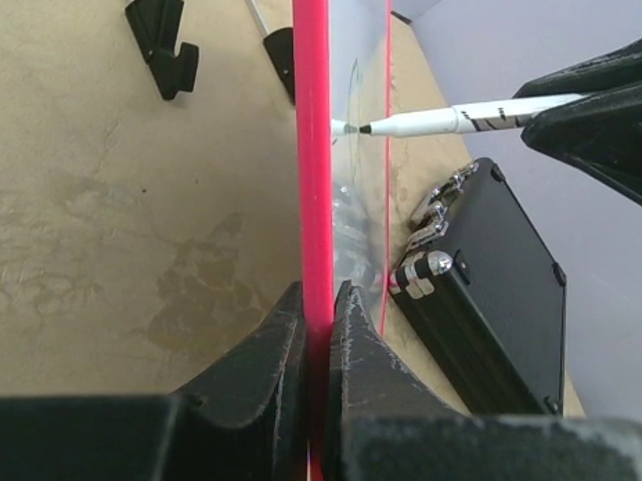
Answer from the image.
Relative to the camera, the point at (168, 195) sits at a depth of 0.329 m.
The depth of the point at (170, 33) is 0.356 m.
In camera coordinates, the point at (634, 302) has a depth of 0.721 m.
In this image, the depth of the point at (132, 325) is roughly 0.276 m.
